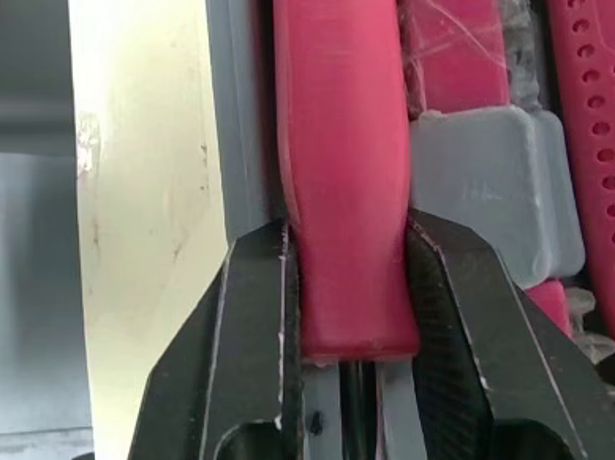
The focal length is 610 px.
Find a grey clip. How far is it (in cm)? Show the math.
Position in the image: (497, 177)
Edge pixels: (422, 210), (572, 184)
Span in the image = √((572 − 422)² + (210 − 184)²) = 152 px
Actual span ≈ 2.5 cm
Depth = focal length × actual span / span in the image = 610 × 2.5 / 152 = 10.0 cm
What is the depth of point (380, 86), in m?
0.09
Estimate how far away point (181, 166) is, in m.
0.13
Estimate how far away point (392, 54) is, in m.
0.10
